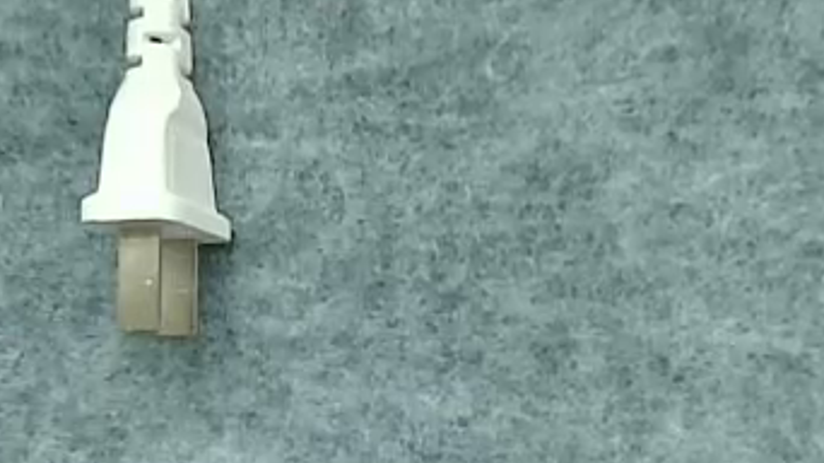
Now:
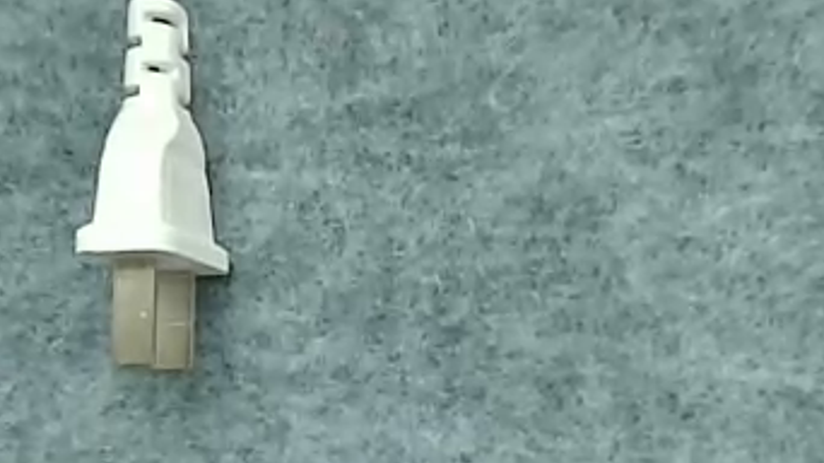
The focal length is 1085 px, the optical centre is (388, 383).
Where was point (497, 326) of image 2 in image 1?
[493, 292]
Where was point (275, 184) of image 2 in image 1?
[275, 153]
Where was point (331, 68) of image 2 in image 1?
[329, 38]
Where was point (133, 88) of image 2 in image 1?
[135, 58]
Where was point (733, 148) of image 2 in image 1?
[725, 116]
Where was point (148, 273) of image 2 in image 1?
[152, 242]
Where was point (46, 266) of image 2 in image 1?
[52, 235]
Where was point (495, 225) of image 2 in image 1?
[491, 193]
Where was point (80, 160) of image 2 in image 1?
[84, 130]
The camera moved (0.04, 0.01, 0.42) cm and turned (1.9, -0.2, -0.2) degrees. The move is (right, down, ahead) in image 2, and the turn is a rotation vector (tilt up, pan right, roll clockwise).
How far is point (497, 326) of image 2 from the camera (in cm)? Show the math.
Match in image 1: (493, 292)
Lens distortion: small
Corrected for the turn = (493, 292) rotated by (-1.9, 0.2, 0.2) degrees = (497, 328)
Parallax in y = 328 - 326 = 2 px, too small to triangulate
Depth by eye: about 16.2 cm
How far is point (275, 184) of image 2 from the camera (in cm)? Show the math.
Match in image 1: (275, 153)
Lens distortion: small
Corrected for the turn = (275, 153) rotated by (-1.9, 0.2, 0.2) degrees = (280, 190)
Parallax in y = 190 - 184 = 6 px, too small to triangulate
Depth by eye: about 16.3 cm
